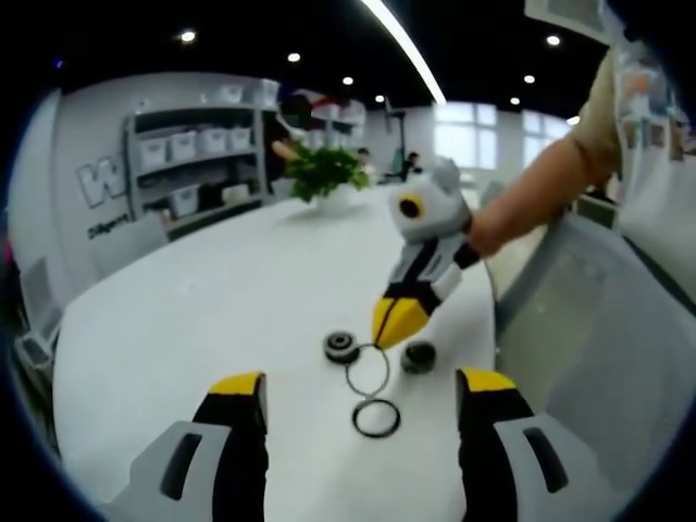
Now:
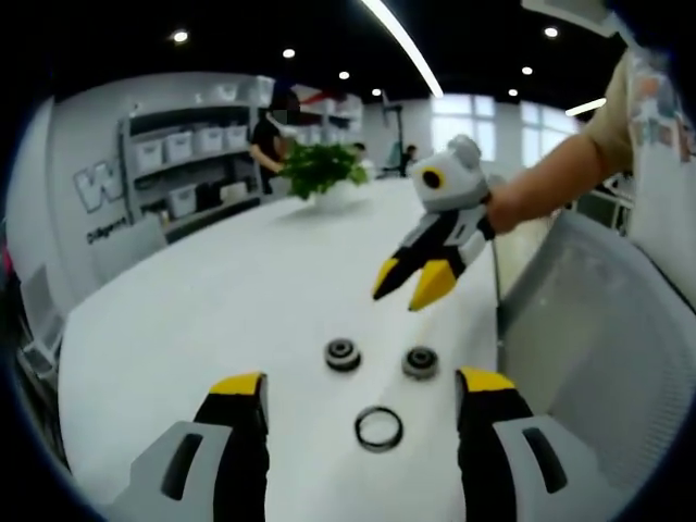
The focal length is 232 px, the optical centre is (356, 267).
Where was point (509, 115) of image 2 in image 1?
[511, 124]
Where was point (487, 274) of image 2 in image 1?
[481, 279]
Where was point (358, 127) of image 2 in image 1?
[360, 133]
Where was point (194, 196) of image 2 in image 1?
[196, 196]
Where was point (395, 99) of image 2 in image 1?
[398, 106]
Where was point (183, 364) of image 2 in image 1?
[182, 355]
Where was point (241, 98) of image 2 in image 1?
[246, 100]
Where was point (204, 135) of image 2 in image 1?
[208, 136]
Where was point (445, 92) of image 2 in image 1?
[448, 100]
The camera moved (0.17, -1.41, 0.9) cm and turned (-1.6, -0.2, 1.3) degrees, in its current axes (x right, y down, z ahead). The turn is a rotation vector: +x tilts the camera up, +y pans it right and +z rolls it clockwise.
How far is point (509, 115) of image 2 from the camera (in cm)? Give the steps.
Match in image 1: (511, 124)
Lens distortion: too large to triangulate
Estimated depth ≈ 330.6 cm
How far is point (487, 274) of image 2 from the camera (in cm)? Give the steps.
Match in image 1: (481, 279)
Lens distortion: too large to triangulate
Estimated depth ≈ 40.7 cm
